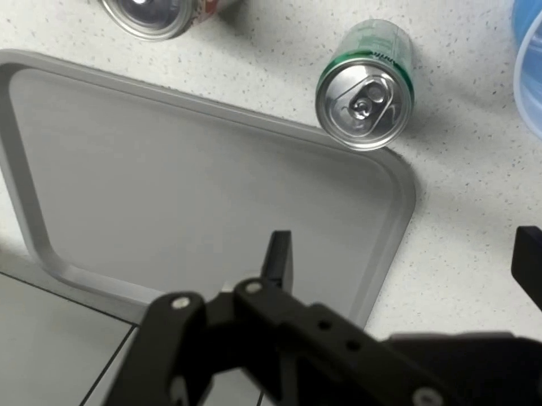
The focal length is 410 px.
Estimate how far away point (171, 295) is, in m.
0.110
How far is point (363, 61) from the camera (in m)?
0.217
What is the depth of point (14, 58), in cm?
35.2
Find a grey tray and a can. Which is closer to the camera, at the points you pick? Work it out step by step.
Grey tray: at (160, 176), depth ≈ 41.7 cm
Can: at (365, 89), depth ≈ 22.4 cm
Compare the depths: 22.4 < 41.7
Closer: can
